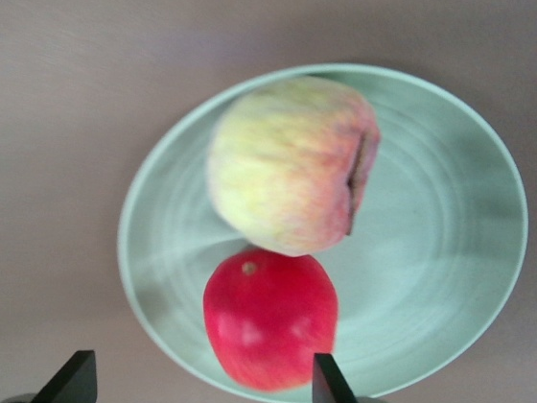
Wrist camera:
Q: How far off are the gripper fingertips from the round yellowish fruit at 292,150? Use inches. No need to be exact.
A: It measures 4in.
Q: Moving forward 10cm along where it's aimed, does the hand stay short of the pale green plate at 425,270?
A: no
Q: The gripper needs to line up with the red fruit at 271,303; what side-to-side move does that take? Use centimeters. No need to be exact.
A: Just about 3cm to the right.
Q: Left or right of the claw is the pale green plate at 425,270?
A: Hmm, right.
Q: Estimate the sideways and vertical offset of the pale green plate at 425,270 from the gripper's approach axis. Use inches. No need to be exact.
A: It's 5in to the right and 1in up in the gripper's frame.
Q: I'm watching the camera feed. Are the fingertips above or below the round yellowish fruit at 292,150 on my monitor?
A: The fingertips appear below the round yellowish fruit at 292,150 in the image.
